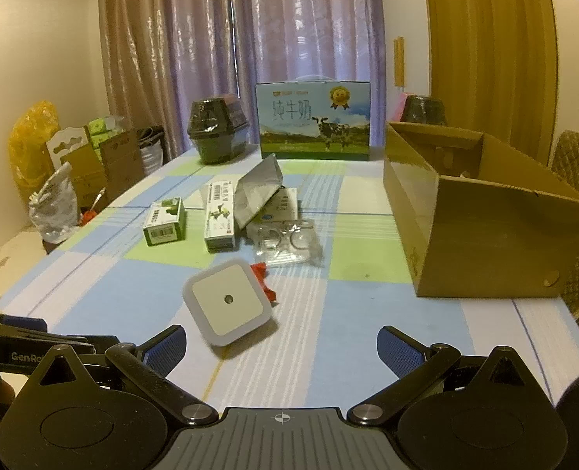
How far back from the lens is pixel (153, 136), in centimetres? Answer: 152.5 centimetres
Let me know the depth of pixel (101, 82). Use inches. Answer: 61.7 inches
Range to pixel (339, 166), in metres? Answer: 0.655 metres
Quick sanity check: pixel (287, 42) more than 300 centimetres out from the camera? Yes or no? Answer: No
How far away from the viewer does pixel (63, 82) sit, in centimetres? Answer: 132.6 centimetres
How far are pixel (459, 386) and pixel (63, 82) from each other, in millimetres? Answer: 2293 millimetres
